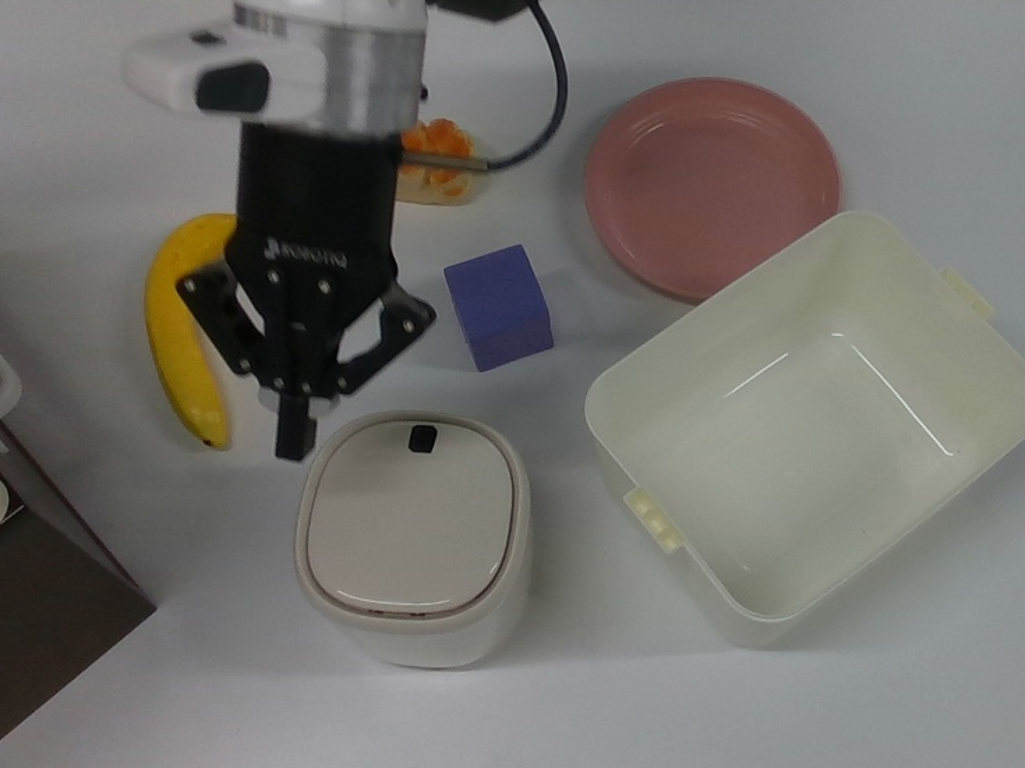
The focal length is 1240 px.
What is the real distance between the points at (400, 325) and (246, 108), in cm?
13.1
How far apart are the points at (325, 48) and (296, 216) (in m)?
0.080
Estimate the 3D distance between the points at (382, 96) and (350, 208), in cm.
5.5
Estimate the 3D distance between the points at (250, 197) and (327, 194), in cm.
3.9
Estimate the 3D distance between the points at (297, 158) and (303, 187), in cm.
1.4
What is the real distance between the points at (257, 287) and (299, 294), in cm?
2.1
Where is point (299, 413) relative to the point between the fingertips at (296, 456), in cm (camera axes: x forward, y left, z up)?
-1.9, -0.7, 2.4
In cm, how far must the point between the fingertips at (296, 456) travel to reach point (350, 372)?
6.4
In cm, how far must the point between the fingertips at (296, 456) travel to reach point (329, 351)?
6.8
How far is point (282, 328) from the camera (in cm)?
61.7
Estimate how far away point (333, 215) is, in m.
0.582
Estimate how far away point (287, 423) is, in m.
0.639
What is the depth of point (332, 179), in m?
0.577
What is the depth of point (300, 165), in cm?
57.2
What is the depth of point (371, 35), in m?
0.555
